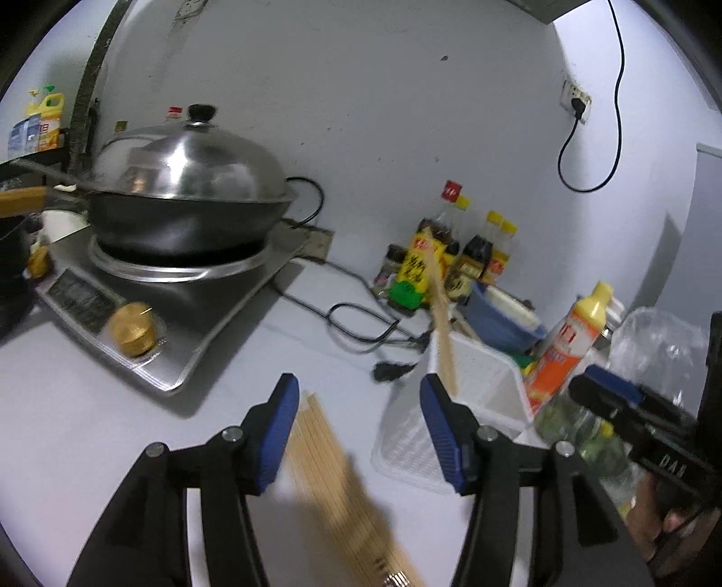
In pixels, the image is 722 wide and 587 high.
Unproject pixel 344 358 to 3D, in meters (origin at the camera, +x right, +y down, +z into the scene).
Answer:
(-0.018, 0.066, 0.362)

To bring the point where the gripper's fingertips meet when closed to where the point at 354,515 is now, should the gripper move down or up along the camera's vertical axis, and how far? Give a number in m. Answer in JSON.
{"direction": "down", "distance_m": 0.138}

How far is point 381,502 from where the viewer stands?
0.202 metres

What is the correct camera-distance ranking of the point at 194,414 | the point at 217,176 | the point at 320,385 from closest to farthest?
the point at 194,414, the point at 217,176, the point at 320,385

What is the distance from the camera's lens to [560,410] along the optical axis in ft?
1.012

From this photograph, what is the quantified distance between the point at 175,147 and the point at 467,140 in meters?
0.521

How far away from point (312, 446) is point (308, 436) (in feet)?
0.039

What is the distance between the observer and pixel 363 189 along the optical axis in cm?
53.6

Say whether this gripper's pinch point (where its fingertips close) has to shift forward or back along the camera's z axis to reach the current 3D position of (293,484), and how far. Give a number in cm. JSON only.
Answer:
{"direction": "forward", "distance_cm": 6.4}

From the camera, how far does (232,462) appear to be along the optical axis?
0.062 m

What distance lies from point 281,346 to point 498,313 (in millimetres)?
313

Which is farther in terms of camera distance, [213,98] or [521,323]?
[213,98]

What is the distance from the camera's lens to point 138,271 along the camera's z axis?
0.219m

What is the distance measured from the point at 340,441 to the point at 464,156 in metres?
0.556

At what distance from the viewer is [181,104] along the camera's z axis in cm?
43.4

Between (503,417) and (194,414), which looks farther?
(194,414)

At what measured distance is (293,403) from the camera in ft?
0.349

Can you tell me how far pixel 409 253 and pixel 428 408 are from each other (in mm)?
403

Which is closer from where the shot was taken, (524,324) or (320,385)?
(320,385)

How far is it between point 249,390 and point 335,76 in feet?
1.919

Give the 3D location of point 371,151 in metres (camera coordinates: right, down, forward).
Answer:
(0.028, -0.317, 0.496)

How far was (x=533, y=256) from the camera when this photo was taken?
561 mm

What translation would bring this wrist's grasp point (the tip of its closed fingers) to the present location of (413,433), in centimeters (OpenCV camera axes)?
(4.4, 6.5, 7.0)

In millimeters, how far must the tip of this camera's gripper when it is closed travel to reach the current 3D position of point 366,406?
188

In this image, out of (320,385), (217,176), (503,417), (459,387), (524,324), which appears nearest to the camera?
(503,417)

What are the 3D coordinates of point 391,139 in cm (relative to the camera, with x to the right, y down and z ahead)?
(6.8, -33.8, 48.1)

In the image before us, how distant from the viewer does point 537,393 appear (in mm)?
312
